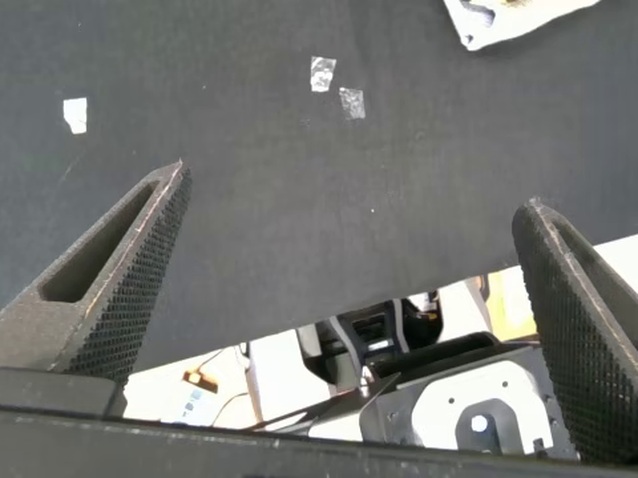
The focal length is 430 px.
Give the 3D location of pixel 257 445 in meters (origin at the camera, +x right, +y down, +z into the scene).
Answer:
(-0.008, 0.026, 0.053)

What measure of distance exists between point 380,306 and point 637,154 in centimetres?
29.9

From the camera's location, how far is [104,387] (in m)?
0.064

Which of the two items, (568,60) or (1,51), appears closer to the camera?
(1,51)

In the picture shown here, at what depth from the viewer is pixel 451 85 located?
0.391m

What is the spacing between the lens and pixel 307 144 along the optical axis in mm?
378

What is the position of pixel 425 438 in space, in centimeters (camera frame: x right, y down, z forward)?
(10.8, 20.3, 43.5)

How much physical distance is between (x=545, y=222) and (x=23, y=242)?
0.390 meters

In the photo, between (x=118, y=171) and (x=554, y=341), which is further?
(x=118, y=171)

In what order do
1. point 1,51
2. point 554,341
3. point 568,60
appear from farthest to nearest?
point 568,60
point 1,51
point 554,341

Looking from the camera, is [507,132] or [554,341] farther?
[507,132]

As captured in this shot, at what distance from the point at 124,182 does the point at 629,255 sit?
506mm

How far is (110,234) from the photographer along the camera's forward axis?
99mm

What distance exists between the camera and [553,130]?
1.354ft

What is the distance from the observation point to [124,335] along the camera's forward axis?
9.0 centimetres

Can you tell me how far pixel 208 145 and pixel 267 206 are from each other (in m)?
0.073

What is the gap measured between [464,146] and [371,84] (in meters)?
0.105

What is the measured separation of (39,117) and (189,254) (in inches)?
6.43

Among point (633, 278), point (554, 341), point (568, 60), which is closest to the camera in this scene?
point (554, 341)

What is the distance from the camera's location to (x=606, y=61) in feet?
1.348

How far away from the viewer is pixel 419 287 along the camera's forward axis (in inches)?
16.35

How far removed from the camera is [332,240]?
0.395 metres

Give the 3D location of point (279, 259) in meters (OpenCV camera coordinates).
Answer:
(-0.036, 0.019, 0.390)
